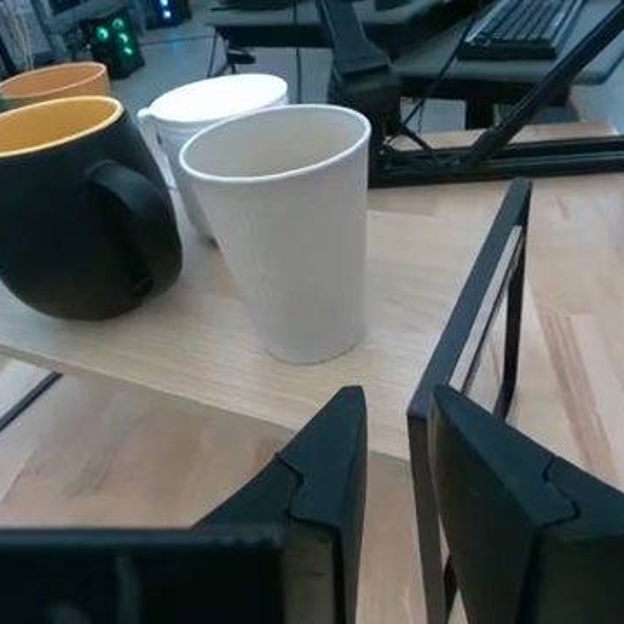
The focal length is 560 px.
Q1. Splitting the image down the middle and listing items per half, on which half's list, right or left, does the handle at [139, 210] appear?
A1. left

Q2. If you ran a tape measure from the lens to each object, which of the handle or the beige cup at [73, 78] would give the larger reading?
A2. the beige cup

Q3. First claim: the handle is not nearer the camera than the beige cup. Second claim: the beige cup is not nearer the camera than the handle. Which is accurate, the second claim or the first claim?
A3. the second claim

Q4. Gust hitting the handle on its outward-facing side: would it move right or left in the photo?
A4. right

